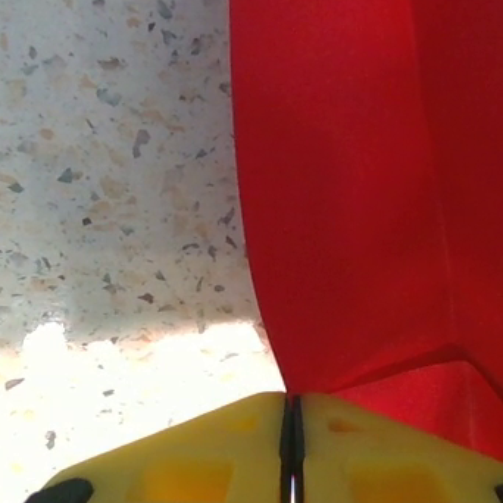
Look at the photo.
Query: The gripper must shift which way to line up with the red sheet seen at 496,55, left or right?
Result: Right, judging by the image.
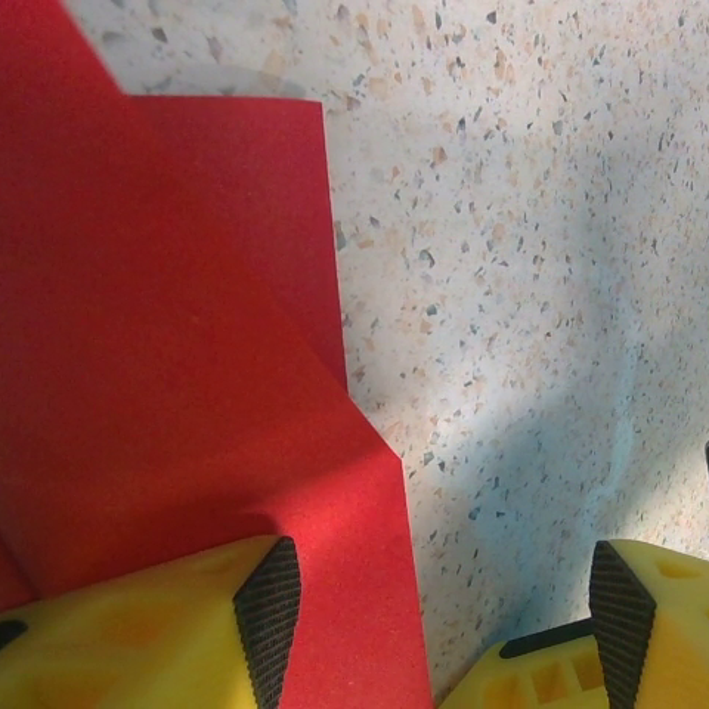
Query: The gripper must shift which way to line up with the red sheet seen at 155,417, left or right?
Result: Left, judging by the image.
